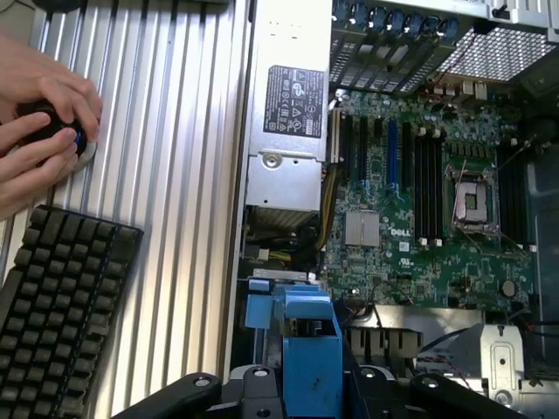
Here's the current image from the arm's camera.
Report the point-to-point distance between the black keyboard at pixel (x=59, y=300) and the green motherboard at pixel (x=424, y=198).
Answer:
454 millimeters
